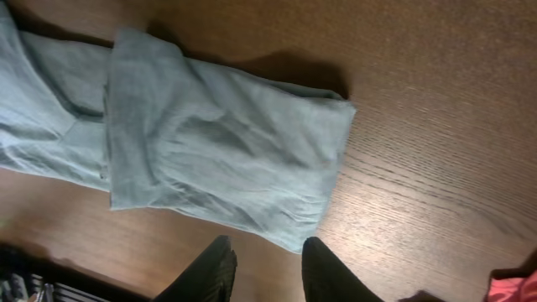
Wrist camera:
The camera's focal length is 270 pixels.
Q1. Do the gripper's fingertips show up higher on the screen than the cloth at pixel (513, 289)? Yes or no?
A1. yes

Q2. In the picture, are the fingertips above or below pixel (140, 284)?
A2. above

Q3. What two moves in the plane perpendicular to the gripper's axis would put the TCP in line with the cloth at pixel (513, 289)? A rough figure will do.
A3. right 25 cm / down 17 cm

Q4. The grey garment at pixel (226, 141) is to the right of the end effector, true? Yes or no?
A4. no

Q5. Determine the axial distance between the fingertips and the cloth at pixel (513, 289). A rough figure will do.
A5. ~12 cm

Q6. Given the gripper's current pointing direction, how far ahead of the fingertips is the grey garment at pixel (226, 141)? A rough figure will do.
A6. ~15 cm

